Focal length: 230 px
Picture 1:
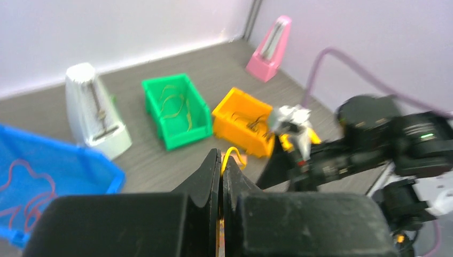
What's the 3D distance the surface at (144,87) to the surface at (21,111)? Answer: 28 cm.
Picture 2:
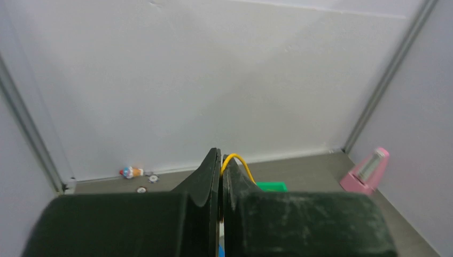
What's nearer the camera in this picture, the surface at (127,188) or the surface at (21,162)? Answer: The surface at (21,162).
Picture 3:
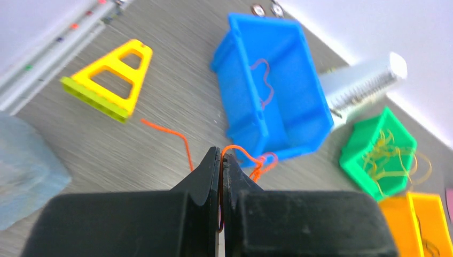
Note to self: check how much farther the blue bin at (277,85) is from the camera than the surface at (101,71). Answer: 12 cm.
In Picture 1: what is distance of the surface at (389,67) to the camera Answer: 67 cm.
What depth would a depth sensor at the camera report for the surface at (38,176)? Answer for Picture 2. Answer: 68 cm.
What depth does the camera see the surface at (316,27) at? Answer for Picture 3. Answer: 63 cm.
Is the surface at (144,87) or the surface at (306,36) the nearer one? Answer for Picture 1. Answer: The surface at (144,87).
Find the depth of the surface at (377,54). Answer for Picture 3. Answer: 63 cm.
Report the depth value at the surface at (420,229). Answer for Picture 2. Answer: 78 cm.
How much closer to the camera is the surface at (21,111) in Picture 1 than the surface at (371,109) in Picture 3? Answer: 11 cm.
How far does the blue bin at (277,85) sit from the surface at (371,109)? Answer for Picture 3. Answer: 33 cm.
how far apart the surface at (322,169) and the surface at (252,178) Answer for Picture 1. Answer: 25 cm.
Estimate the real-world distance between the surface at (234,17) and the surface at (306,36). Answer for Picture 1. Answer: 28 cm.
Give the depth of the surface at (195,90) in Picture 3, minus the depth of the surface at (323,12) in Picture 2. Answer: -24 cm.
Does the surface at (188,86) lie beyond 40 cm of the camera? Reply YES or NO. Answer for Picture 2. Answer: YES.
